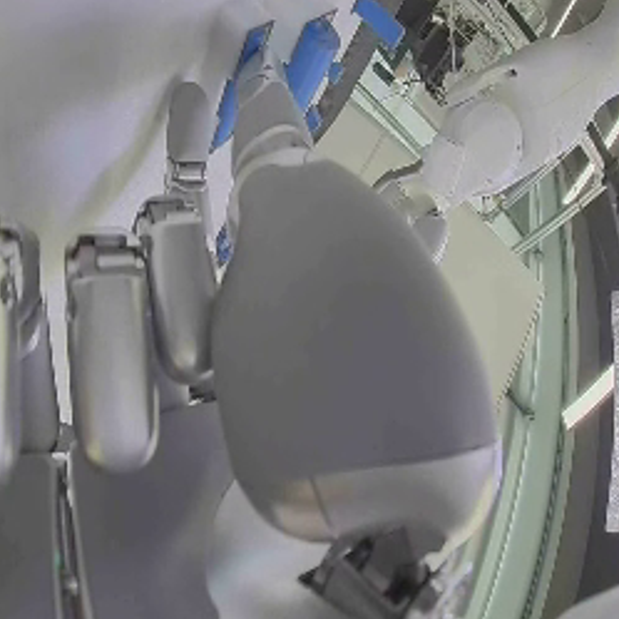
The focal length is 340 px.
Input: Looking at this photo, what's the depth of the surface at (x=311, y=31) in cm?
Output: 12.1 cm
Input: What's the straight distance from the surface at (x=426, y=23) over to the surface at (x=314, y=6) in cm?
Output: 174.9 cm
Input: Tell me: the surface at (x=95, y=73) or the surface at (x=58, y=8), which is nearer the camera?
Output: The surface at (x=58, y=8)
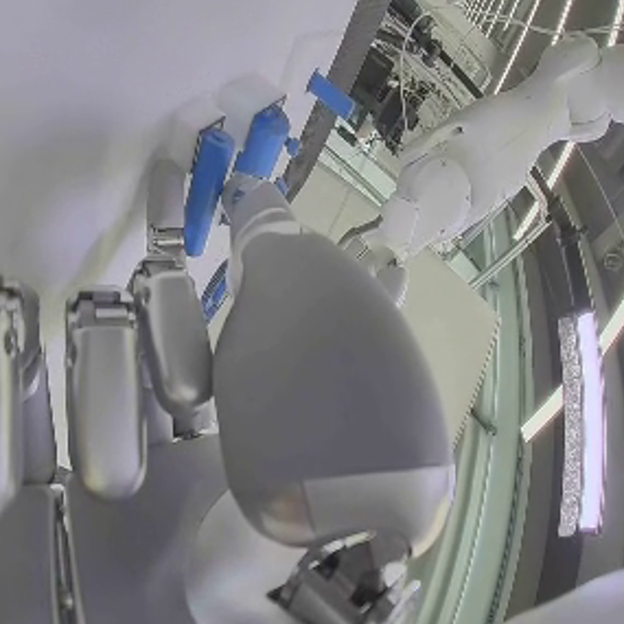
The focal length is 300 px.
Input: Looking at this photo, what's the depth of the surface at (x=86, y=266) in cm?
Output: 9.2 cm
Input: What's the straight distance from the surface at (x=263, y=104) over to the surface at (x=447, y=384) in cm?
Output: 142.5 cm
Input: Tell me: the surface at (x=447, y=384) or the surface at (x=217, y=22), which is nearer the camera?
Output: The surface at (x=217, y=22)
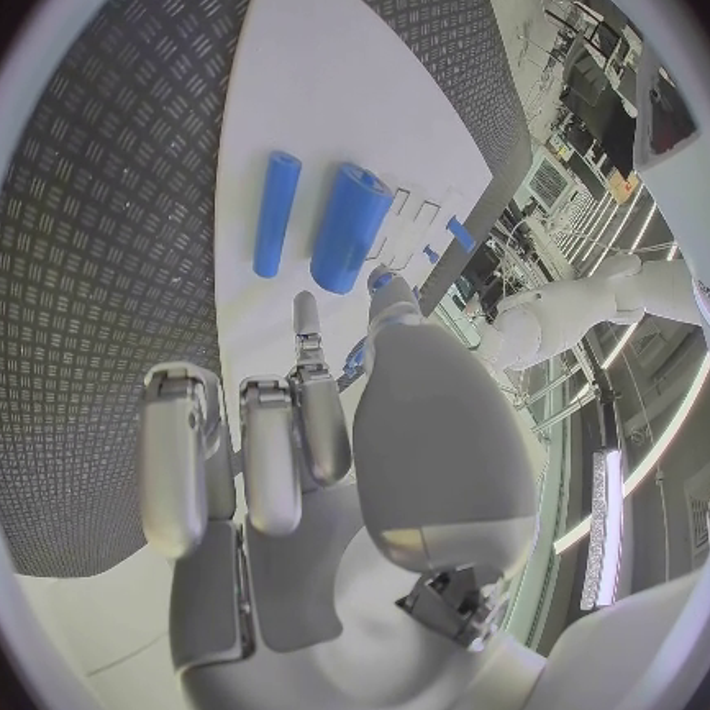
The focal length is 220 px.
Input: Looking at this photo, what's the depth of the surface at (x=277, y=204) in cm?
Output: 8.3 cm
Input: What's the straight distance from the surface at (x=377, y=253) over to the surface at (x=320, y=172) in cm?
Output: 8.7 cm
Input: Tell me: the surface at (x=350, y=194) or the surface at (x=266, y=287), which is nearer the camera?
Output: The surface at (x=350, y=194)
